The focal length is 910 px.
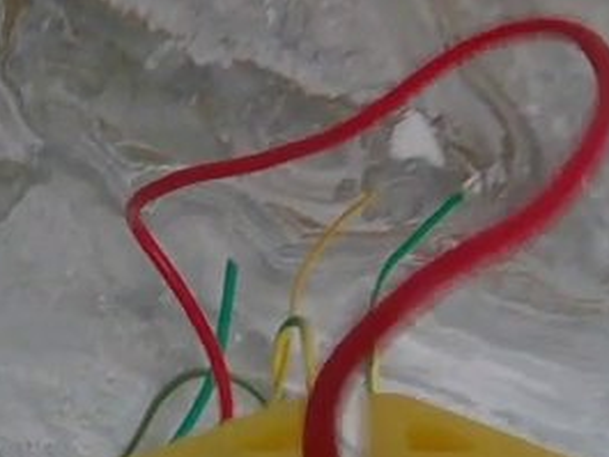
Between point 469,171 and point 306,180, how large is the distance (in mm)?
65

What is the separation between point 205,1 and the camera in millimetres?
262

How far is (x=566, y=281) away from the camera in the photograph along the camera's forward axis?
1.070 feet

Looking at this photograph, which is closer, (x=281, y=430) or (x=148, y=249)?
(x=281, y=430)

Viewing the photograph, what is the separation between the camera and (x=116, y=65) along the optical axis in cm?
24.7

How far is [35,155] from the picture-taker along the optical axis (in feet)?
0.768

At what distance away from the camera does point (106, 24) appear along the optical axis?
0.808 feet

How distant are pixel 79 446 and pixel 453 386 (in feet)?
0.396

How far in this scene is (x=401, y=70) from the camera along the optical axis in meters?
0.297

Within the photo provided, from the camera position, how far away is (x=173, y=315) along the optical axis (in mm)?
250

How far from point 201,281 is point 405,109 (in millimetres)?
92

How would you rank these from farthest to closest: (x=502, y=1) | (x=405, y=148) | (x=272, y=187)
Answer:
(x=502, y=1), (x=405, y=148), (x=272, y=187)

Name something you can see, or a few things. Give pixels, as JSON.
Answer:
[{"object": "red cable", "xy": [509, 221]}]

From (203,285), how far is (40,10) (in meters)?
0.087

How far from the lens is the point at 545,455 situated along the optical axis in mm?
78

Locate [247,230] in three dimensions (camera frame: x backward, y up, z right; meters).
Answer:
(-0.263, 0.000, -0.016)

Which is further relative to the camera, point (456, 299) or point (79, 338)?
point (456, 299)

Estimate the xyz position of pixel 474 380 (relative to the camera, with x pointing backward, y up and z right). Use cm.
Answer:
(-30.1, -4.9, 5.5)
